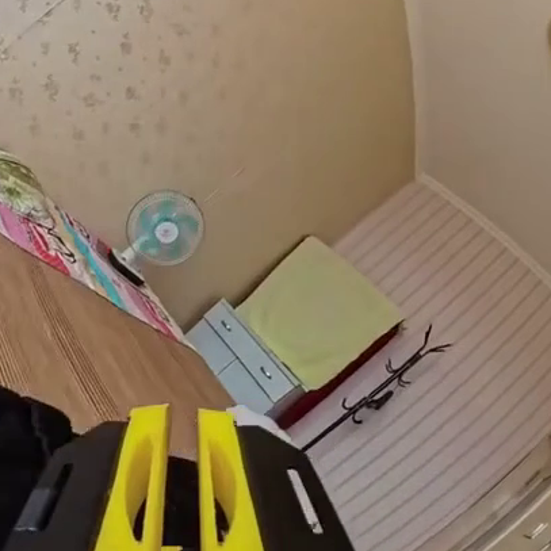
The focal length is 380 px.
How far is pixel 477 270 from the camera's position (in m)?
3.65

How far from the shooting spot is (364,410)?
314.5 cm

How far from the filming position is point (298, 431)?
123.16 inches

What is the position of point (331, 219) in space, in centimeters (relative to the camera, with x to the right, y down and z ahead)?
(52.8, -53.8, 376.1)

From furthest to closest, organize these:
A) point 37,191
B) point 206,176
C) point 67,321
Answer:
point 206,176
point 37,191
point 67,321

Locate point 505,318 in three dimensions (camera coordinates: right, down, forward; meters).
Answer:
(2.179, 0.238, 3.372)

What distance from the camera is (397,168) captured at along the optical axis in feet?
13.03

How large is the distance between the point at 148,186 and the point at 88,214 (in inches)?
16.04

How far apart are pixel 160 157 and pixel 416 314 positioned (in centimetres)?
253.8

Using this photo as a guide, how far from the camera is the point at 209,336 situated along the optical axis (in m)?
3.18

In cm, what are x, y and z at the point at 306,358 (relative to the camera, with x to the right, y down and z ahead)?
(26.1, 65.8, 310.2)

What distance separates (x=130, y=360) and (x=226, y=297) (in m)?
2.40

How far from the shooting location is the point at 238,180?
9.205 feet

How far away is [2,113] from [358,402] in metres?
3.08

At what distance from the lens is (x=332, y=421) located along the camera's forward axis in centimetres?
313.8

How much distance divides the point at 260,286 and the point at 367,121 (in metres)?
1.73

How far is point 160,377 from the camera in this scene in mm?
1151

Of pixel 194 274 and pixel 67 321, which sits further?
pixel 194 274

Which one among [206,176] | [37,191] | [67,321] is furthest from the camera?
[206,176]

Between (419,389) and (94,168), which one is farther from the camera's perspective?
(419,389)

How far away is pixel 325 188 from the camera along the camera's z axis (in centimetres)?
345.3

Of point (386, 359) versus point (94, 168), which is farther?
point (386, 359)

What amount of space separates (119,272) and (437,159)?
3.36m
